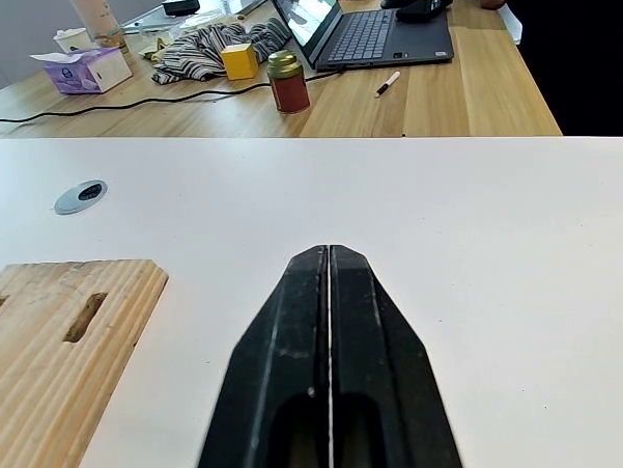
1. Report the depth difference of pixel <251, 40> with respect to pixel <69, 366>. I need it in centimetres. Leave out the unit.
52
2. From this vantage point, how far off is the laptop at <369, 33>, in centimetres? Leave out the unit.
68
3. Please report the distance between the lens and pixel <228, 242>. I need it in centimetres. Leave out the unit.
30
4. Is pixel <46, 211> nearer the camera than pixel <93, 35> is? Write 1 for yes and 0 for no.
1
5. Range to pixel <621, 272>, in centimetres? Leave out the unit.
21
